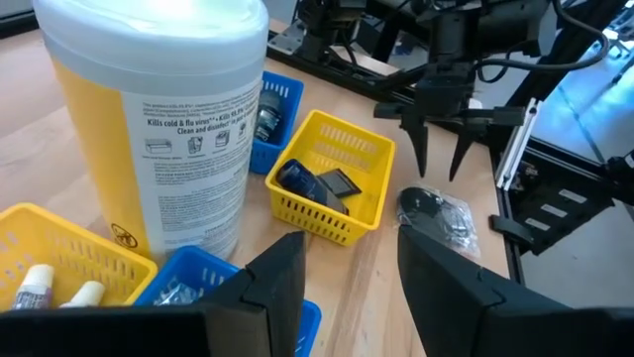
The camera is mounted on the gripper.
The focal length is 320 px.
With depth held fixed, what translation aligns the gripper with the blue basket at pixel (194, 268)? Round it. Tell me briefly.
Jog 10 centimetres left and 8 centimetres down.
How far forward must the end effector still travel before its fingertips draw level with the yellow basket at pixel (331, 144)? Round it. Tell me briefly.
The yellow basket at pixel (331, 144) is 31 centimetres ahead.
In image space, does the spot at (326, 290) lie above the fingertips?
No.
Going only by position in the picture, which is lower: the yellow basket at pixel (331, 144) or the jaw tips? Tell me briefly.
In the picture, the jaw tips appear lower than the yellow basket at pixel (331, 144).
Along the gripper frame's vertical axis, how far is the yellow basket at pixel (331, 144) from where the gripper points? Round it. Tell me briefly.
Move 4 centimetres down.
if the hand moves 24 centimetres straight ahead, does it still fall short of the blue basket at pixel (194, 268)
no
